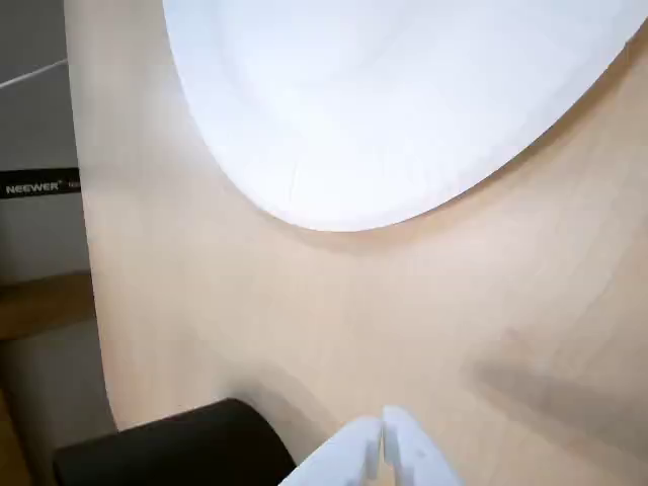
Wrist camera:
Which of pixel x=265, y=433 and pixel x=221, y=361 is at the front, depth-wise?
pixel x=265, y=433

Is pixel x=275, y=426 nearer the camera than pixel x=227, y=387 is? True or false?
true

What is the distance between the camera and pixel x=275, y=95? [cm]
about 14.2 centimetres

What is the distance between the camera and pixel x=270, y=464? [cm]
about 18.8 centimetres

How far does the camera sit from pixel x=358, y=216? [cm]
about 12.1 centimetres

What distance separates pixel x=221, y=361 from pixel x=227, y=387? [cm]
about 1.7 centimetres

Estimate the distance that separates pixel x=270, y=464 and pixel x=358, y=216. [cm]
about 14.5 centimetres

What's the distance between pixel x=275, y=426 and pixel x=265, y=433? [cm]
about 0.8 centimetres

